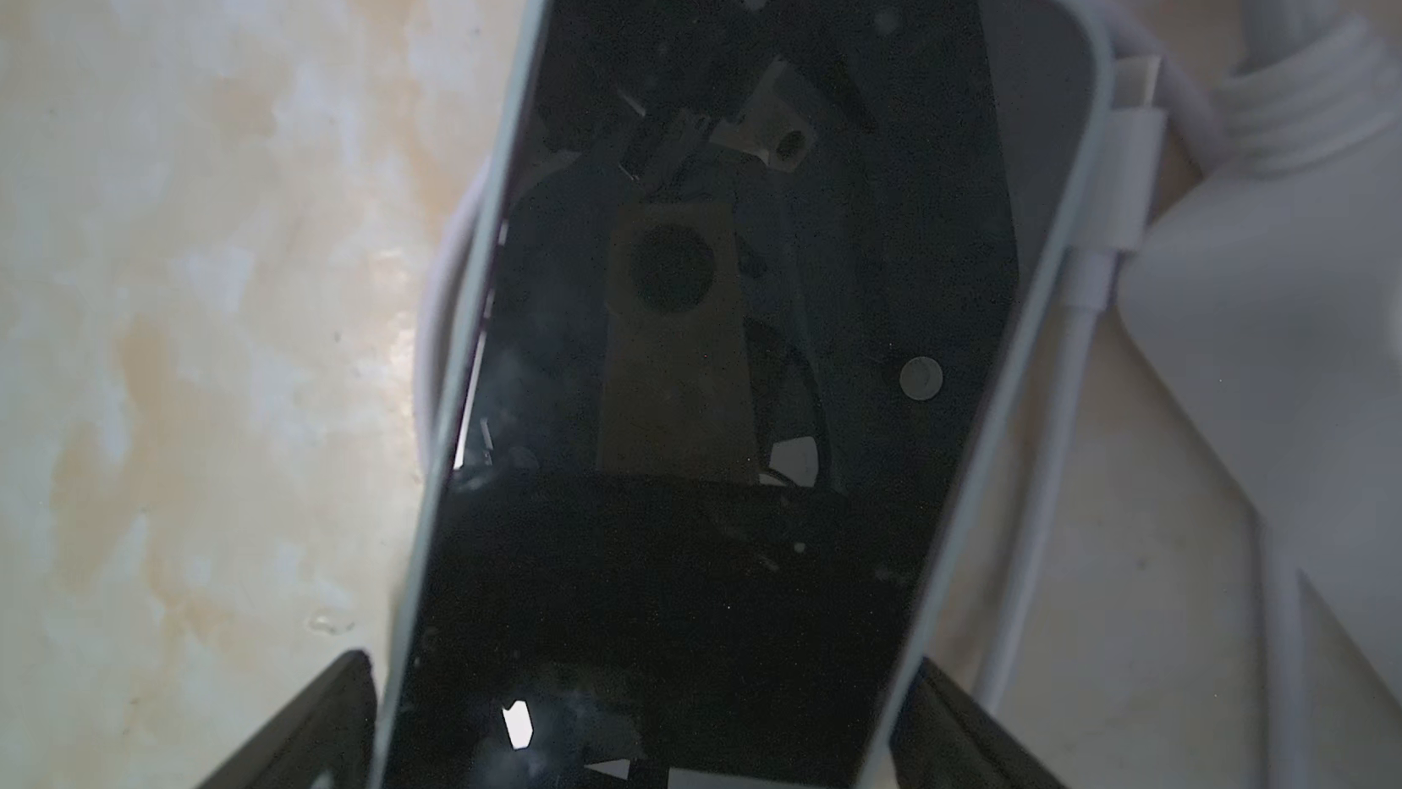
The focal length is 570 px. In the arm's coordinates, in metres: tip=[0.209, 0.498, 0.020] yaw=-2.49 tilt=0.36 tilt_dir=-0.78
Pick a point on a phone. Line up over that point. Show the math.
Phone: pixel (711, 571)
Where the gripper would land: (639, 656)
Gap right in the image ≈ 0.010 m
Gap up in the image ≈ 0.020 m
Image right, in the arm's axes = (cos(yaw), sin(yaw)) = (cos(-2.49), sin(-2.49)) = (-0.795, -0.606)
Image up, in the arm's axes = (-sin(yaw), cos(yaw)) = (0.606, -0.795)
Move = gap right × image right + gap up × image up = 0.010 × (-0.795, -0.606) + 0.020 × (0.606, -0.795) = (0.004, -0.022) m
Target = tip + move = (0.209, 0.498) + (0.004, -0.022) = (0.213, 0.476) m
Distance to move = √(0.004² + (-0.022)²) = 0.022 m
Lined up already (within 0.02 m)? 0.022 ≥ 0.02, so no
